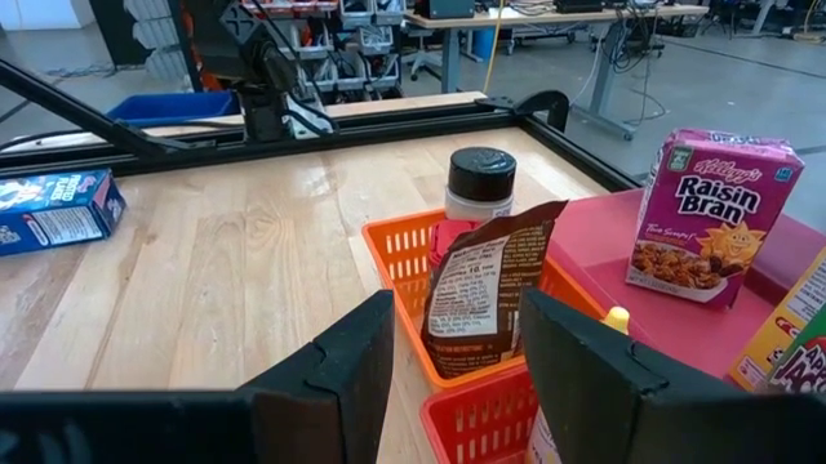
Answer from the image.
Tell me which of the brown packet seen at <494, 258> and the Raisin Bran box seen at <724, 174> sits nearer to the lens.
The brown packet

How much does the Raisin Bran box seen at <724, 174> measure along its longest side?
12.3 cm

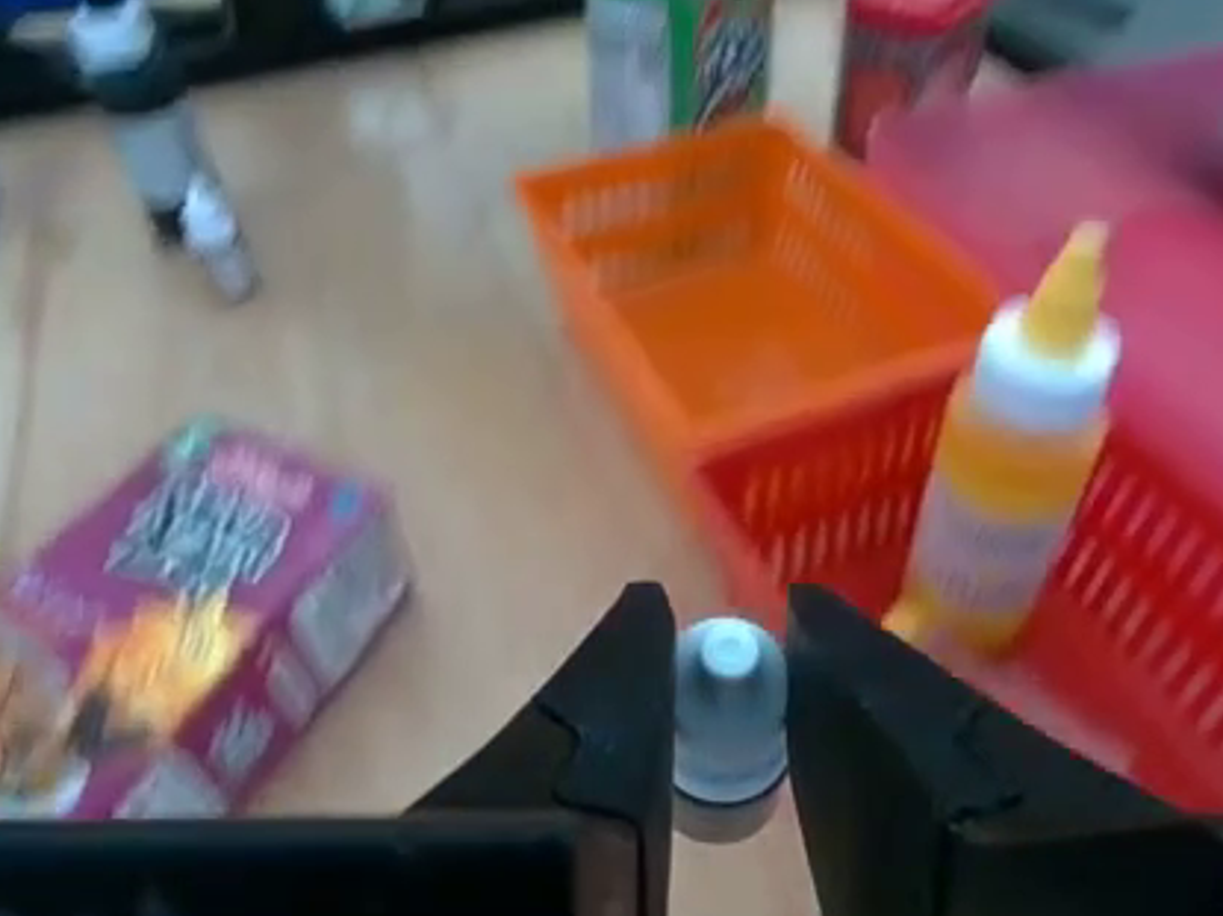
Tell me which of the yellow squeeze bottle seen at <1024, 422> and the white cap seen at <729, 658> sits nearer to the lens.
The white cap

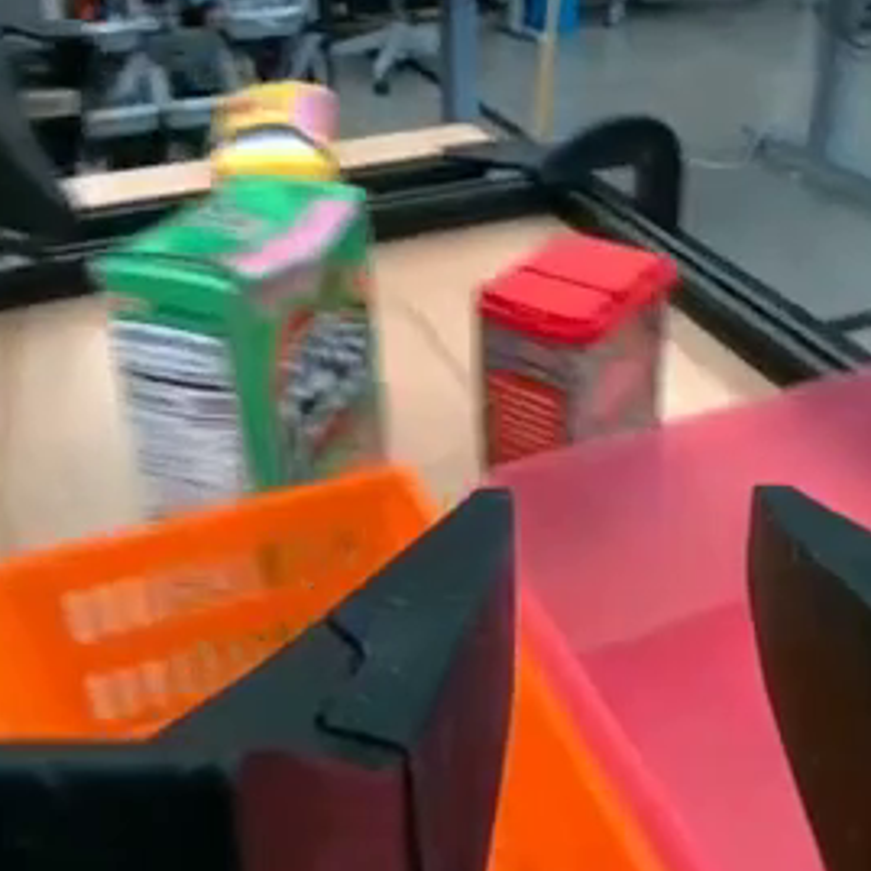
Tell me which of the red box seen at <574, 309> and the green box seen at <244, 344> sits nearer to the lens.
The green box

